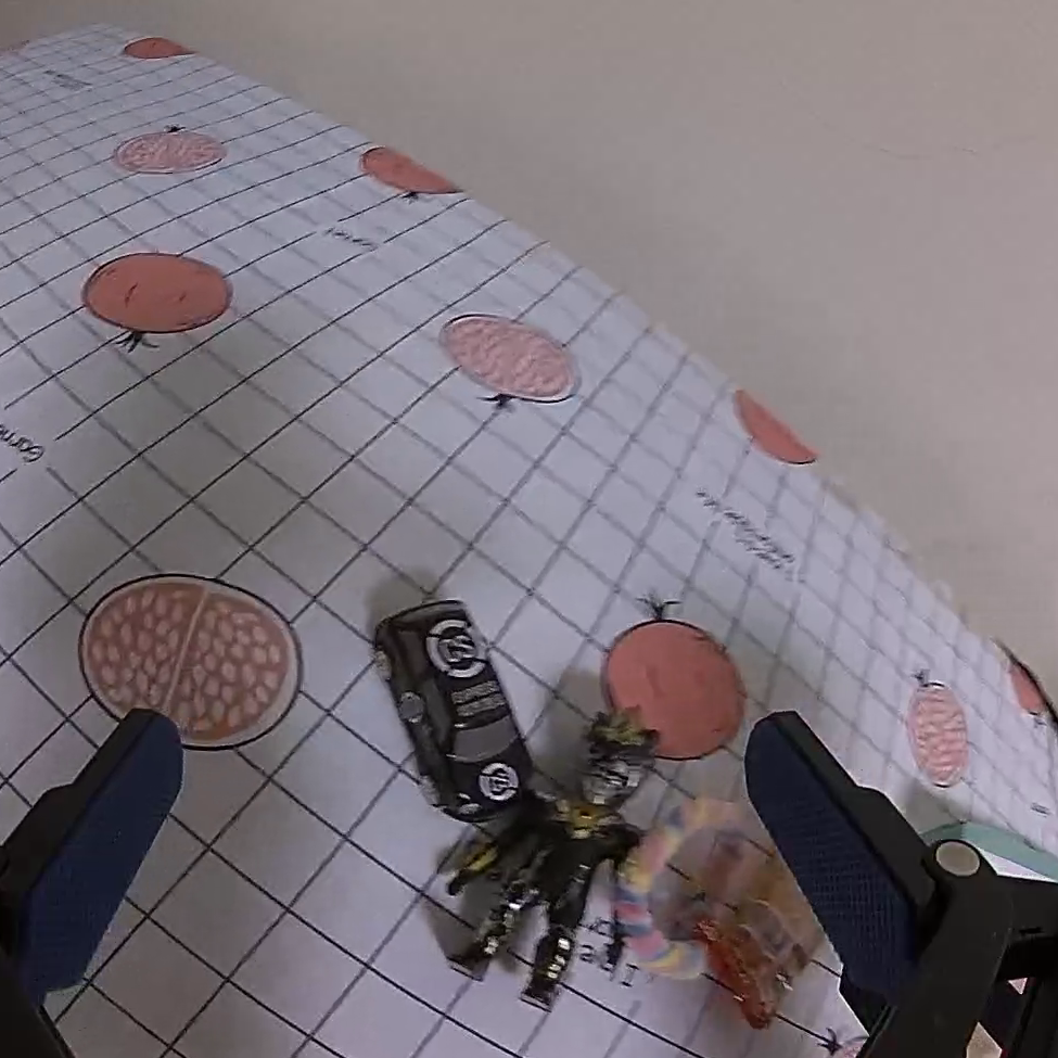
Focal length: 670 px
**which direction does the wrapped cracker packet need to be dragged to reach the black toy car, right or left?**
left

**Judging by the image, which way, down or up, should the black toy car go to reach the wrapped cracker packet?**
down

